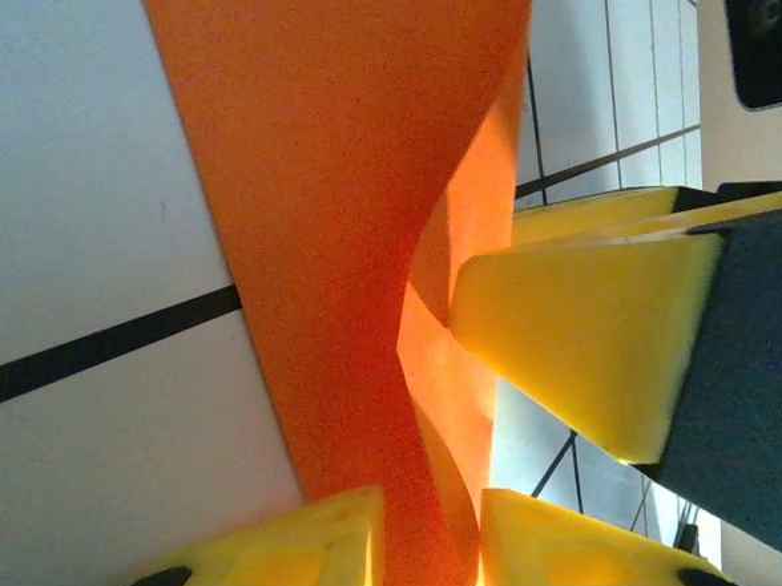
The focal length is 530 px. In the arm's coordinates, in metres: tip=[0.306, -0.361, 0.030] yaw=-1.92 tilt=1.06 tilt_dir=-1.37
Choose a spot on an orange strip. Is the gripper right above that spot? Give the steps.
Orange strip: at (333, 116)
Where the gripper would land: (347, 494)
Offset right in the picture ≈ -0.007 m
Offset up in the picture ≈ 0.073 m
Picture right, in the arm's axes = (cos(yaw), sin(yaw)) = (cos(-1.92), sin(-1.92)) = (-0.342, -0.940)
Picture up, in the arm's axes = (-sin(yaw), cos(yaw)) = (0.940, -0.342)
Move = offset right · picture right + offset up · picture up = -0.007 · (-0.342, -0.940) + 0.073 · (0.940, -0.342) = (0.071, -0.018) m
New position = tip + move = (0.306, -0.361) + (0.071, -0.018) = (0.377, -0.379) m
Distance to move = √(0.071² + (-0.018)²) = 0.073 m
Lined up (within 0.02 m)? 0.073 ≥ 0.02, so no
